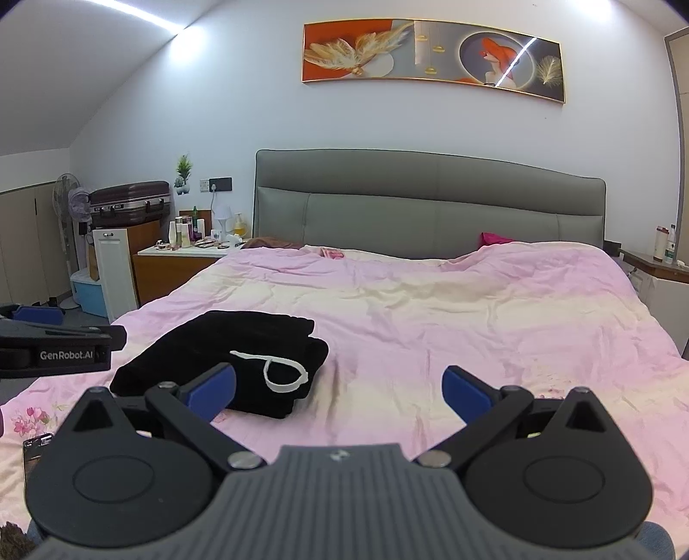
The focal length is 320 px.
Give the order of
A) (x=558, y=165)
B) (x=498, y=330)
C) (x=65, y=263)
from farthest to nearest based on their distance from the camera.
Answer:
(x=65, y=263)
(x=558, y=165)
(x=498, y=330)

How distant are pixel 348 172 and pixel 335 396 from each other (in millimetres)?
1239

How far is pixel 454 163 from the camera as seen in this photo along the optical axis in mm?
1400

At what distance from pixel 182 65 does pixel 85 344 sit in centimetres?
229.7

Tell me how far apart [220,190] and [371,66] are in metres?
1.14

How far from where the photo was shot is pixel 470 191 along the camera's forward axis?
1383mm

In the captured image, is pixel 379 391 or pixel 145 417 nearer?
pixel 145 417

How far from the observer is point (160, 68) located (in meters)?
1.61

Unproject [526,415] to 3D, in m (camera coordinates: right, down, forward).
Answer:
(0.052, 0.035, 0.074)

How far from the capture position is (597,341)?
0.63 m

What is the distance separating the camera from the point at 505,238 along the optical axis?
1291mm

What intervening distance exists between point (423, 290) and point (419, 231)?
0.59 meters

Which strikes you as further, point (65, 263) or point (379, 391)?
point (65, 263)

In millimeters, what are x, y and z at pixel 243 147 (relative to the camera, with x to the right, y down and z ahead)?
(-563, -827, 1702)

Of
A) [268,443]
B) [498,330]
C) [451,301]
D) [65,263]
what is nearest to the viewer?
[268,443]

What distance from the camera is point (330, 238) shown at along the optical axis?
151.0cm

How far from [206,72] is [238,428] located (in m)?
2.07

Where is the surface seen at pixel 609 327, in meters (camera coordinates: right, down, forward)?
(0.768, 0.106, 0.679)

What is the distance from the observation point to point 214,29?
1.46 meters

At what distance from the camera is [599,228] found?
123.8 centimetres

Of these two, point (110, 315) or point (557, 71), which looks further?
point (110, 315)

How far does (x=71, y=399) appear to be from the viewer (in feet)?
1.23
